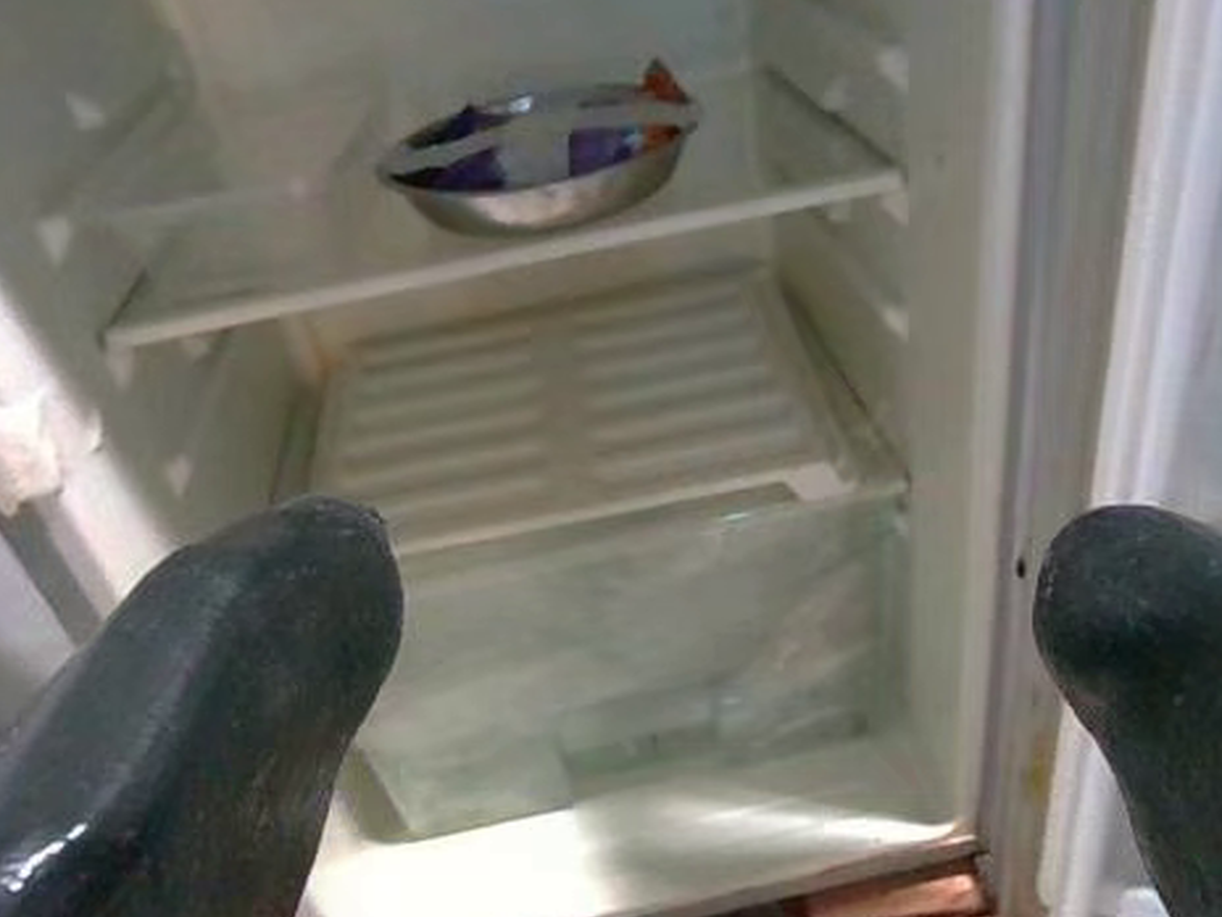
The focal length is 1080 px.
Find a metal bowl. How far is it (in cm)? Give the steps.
Position in the image: (538, 148)
Opposite edges: (400, 193), (696, 124)
Size in the image = sqrt((696 - 400)^2 + (193 - 124)^2) = 304 px
Physical size ≈ 14.2 cm
Distance from the camera = focal length * physical size / size in the image = 1080 * 14.2 / 304 = 50.4 cm
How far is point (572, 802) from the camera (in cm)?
71.3
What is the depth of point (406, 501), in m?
0.613
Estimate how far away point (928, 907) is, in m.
0.672
